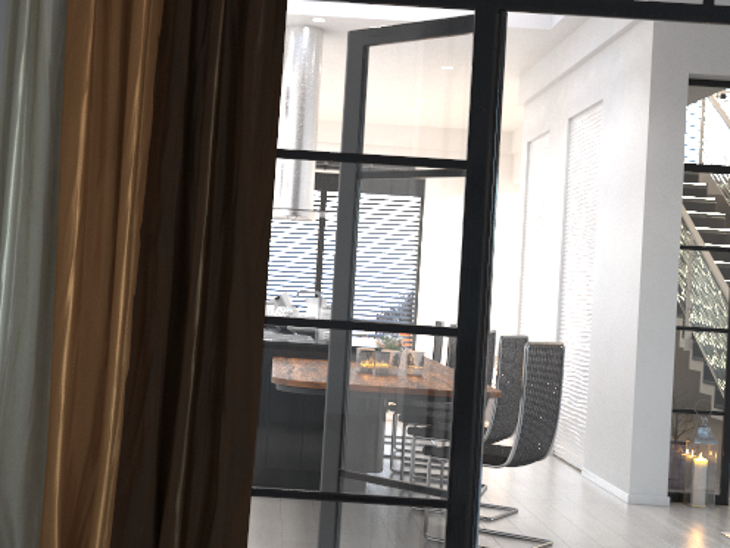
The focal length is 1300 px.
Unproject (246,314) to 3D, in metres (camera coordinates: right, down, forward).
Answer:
(-0.33, 0.11, 3.59)

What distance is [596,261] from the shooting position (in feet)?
31.0

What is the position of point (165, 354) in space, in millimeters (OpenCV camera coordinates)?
(-561, 226, 3641)

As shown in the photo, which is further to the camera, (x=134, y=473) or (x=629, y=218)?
(x=629, y=218)

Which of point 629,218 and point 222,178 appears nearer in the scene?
point 222,178

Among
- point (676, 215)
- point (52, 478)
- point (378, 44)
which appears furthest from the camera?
point (676, 215)

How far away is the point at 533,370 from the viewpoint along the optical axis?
6.41 m

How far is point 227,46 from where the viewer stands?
12.1 ft

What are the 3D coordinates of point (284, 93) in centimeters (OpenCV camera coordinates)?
(-25, -56, 400)

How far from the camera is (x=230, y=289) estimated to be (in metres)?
3.61

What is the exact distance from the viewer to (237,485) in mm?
3546

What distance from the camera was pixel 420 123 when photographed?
13.2 feet

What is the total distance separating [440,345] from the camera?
159 inches

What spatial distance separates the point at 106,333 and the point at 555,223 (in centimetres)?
763

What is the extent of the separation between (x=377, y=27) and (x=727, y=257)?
511 centimetres

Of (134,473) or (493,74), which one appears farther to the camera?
(493,74)

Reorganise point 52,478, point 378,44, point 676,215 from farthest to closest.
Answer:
1. point 676,215
2. point 378,44
3. point 52,478

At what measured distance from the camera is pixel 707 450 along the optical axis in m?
8.32

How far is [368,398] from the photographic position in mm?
4009

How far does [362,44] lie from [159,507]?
4.99 ft

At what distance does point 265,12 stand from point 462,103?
0.73m

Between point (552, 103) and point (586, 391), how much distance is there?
9.28 feet

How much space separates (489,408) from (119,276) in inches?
358
